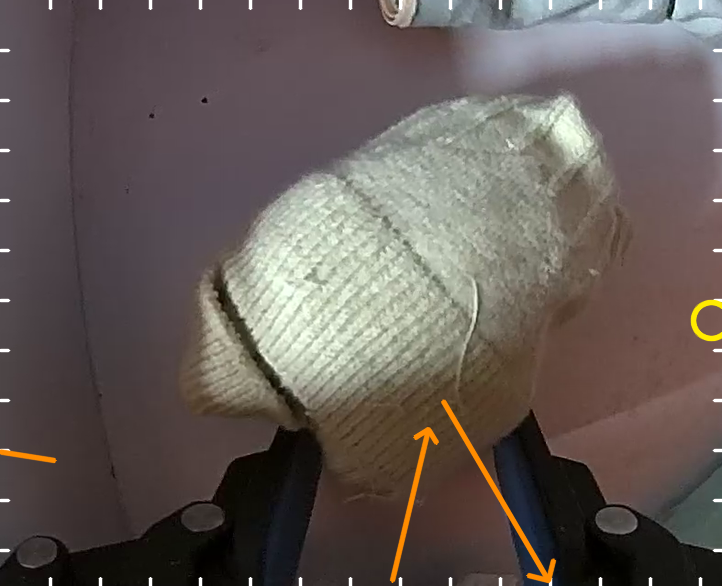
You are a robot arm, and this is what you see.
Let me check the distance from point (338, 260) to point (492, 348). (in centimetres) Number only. 2.8
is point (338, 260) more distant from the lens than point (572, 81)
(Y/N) N
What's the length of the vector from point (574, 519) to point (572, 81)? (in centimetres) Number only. 13.2
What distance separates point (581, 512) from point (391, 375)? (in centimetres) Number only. 3.7
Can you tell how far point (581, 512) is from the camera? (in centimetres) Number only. 7.6
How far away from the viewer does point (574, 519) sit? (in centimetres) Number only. 7.5
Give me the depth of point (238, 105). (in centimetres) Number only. 15.8
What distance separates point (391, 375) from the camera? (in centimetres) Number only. 8.7
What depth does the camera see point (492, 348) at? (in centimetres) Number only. 8.6
